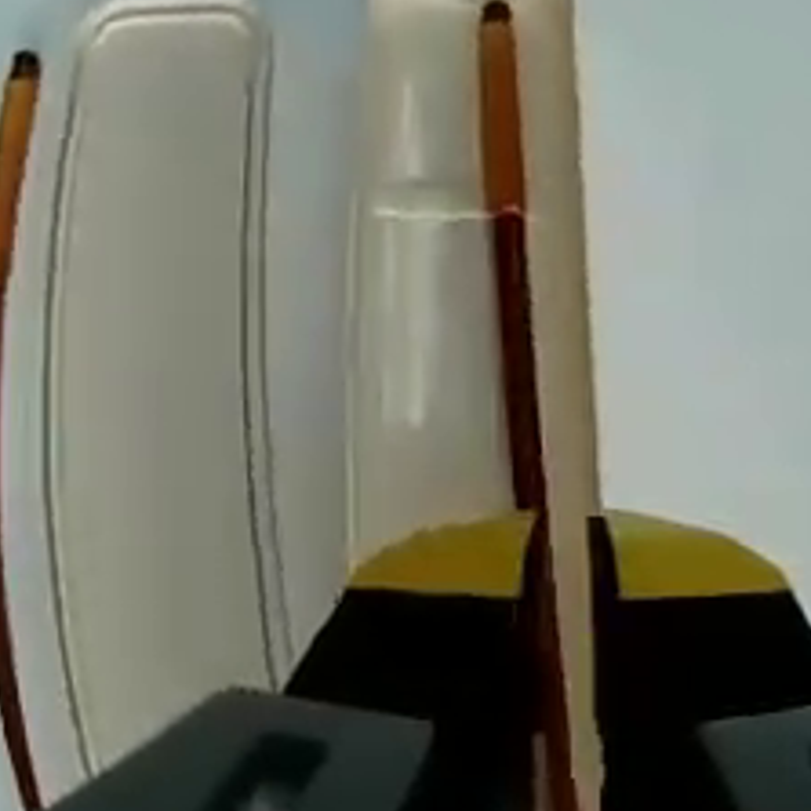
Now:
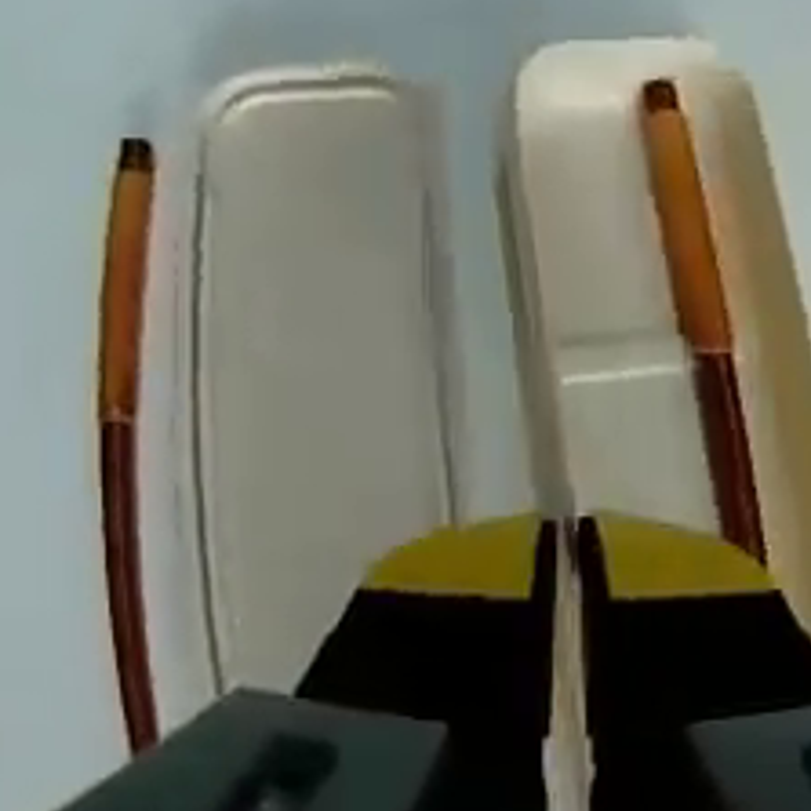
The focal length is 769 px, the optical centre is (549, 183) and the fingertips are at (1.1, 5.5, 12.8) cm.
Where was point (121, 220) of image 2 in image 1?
[9, 120]
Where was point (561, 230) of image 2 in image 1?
[392, 105]
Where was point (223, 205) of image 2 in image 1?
[89, 114]
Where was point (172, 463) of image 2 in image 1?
[31, 322]
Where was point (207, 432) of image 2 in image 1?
[61, 297]
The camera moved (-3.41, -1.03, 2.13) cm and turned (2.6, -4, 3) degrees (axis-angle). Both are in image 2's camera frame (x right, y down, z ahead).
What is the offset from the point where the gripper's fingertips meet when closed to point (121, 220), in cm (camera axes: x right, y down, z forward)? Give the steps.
In image 1: (9, 120)
Lens distortion: too large to triangulate
Depth by eye ≈ 15.2 cm
Right of the camera ≈ -9.5 cm
Down from the camera ≈ 0.8 cm
From the fingertips = (right, down, depth) − fingertips = (-9.5, 0.8, 15.2) − (1.1, 5.5, 12.8) = (-10.6, -4.7, 2.4) cm
Between the fingers? no
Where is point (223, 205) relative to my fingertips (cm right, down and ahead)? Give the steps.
In image 1: (89, 114)
Lens distortion: too large to triangulate
Depth by eye ≈ 16.2 cm
Right of the camera ≈ -7.3 cm
Down from the camera ≈ 0.5 cm
From the fingertips = (right, down, depth) − fingertips = (-7.3, 0.5, 16.2) − (1.1, 5.5, 12.8) = (-8.4, -5.0, 3.4) cm
Between the fingers? no
